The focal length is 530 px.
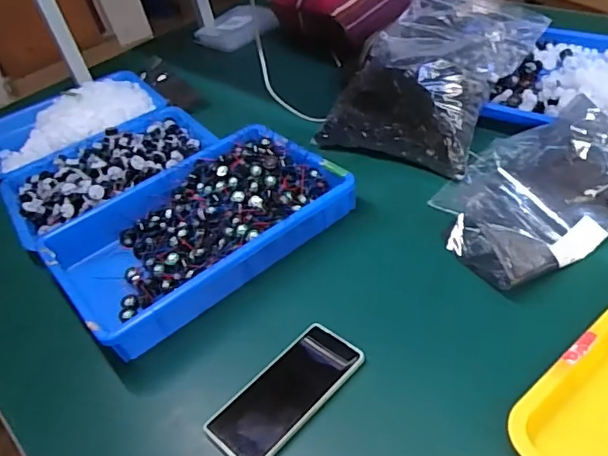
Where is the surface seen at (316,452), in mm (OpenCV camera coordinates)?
(12, 203, 476)

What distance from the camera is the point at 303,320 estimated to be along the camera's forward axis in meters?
0.58

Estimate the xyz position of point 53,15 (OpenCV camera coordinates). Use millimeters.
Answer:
(-423, -361, 942)

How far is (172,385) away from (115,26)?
6.515 feet

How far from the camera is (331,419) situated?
1.623 ft

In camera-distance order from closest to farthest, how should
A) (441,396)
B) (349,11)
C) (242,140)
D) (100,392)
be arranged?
(441,396) → (100,392) → (242,140) → (349,11)

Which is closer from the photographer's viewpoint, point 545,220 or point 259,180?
point 545,220

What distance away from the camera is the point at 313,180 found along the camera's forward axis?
68.3cm

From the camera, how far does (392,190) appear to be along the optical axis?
723mm

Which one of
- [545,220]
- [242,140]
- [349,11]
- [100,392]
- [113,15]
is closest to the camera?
[100,392]

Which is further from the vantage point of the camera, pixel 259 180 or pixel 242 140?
pixel 242 140

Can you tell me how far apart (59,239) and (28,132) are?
29.5cm

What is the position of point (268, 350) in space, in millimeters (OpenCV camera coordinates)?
(-37, 128, 555)

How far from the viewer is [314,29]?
102.2cm

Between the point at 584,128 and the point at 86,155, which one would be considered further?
the point at 86,155

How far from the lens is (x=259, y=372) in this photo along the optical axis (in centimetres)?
54.4

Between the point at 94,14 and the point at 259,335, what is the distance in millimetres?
1918

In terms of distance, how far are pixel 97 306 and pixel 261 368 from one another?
19.6 cm

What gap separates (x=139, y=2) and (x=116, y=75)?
4.773 feet

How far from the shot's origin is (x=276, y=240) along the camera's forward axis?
62.7 cm

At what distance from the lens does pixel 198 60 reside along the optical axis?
1.05 metres

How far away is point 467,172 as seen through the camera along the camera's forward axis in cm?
70.3

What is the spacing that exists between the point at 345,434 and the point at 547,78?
62.2 cm
